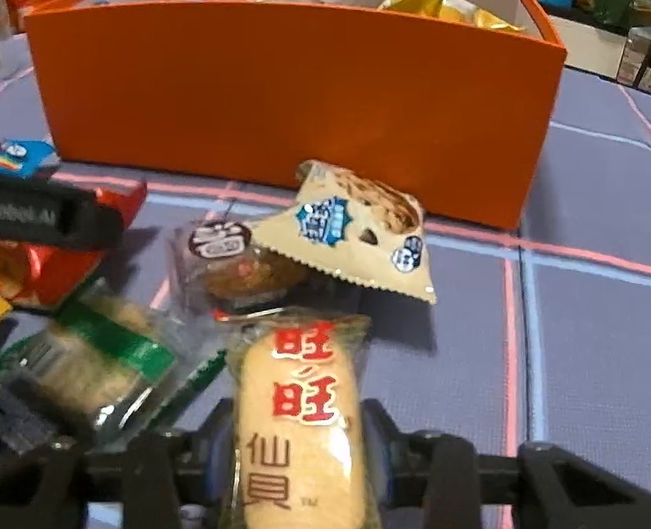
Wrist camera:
[request] Which lies at the greater depth: the point at (519, 130) or the point at (649, 80)?
[reply] The point at (649, 80), I'd say.
[request] How far back is the point at (610, 197) relative to the point at (187, 15), as seen by the camera?
[reply] 0.07 m behind.
[request] If I drew a straight line from the point at (271, 517) to the point at (187, 15), how long would it be?
[reply] Just about 0.21 m.
